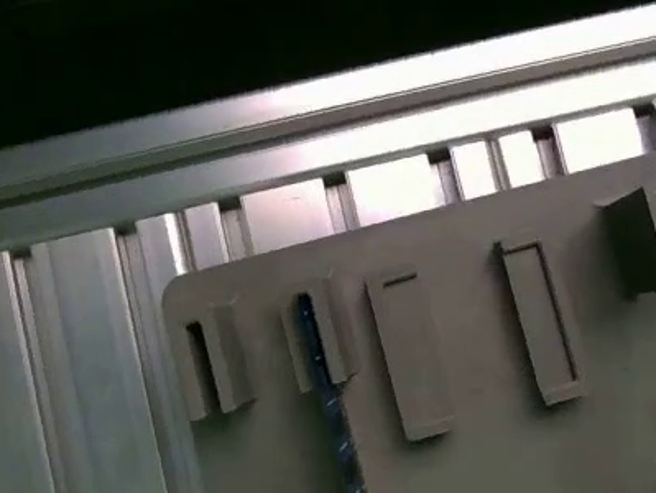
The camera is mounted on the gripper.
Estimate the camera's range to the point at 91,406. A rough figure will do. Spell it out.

twenty-four centimetres

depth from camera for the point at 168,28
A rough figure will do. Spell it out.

one hundred two centimetres

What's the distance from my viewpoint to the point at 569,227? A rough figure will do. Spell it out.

twenty-three centimetres

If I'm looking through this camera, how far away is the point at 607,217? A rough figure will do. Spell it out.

twenty-two centimetres

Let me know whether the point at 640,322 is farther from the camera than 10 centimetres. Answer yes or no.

yes

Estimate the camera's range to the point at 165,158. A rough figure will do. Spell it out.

twenty-five centimetres

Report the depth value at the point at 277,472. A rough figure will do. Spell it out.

twenty-three centimetres

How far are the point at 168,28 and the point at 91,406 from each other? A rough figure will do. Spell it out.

eighty-eight centimetres

